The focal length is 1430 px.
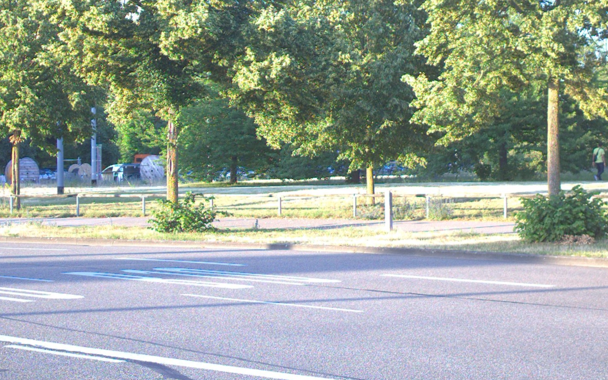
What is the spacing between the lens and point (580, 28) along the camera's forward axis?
25590 mm

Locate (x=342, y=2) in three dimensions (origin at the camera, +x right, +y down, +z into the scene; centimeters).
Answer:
(105, -507, 3889)

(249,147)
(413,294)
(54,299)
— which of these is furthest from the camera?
(249,147)

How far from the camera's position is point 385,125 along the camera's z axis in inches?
1501

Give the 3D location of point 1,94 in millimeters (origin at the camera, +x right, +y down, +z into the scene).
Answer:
(-9406, -2942, 44167)

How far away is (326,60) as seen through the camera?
33169mm

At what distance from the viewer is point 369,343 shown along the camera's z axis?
12.7 metres

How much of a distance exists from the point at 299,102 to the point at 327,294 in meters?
16.1

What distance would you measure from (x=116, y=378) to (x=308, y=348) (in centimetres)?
235

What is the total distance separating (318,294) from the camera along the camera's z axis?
17.8 m

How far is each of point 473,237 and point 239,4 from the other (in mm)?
7396

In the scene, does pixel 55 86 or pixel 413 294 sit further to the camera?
pixel 55 86

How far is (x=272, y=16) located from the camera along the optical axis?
1301 inches

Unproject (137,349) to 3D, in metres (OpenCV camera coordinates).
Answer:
(-1.41, 1.33, 12.01)

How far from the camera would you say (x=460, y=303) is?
657 inches

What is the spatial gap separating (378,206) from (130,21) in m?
11.7

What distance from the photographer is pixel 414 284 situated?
19322mm

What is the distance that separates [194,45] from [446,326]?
61.2ft

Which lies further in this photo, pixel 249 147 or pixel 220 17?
pixel 249 147

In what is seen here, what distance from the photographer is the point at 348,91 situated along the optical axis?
33578mm

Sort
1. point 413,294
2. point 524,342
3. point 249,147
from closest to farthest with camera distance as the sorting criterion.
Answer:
point 524,342 < point 413,294 < point 249,147

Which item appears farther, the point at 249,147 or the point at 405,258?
the point at 249,147

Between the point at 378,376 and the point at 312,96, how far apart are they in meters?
23.1
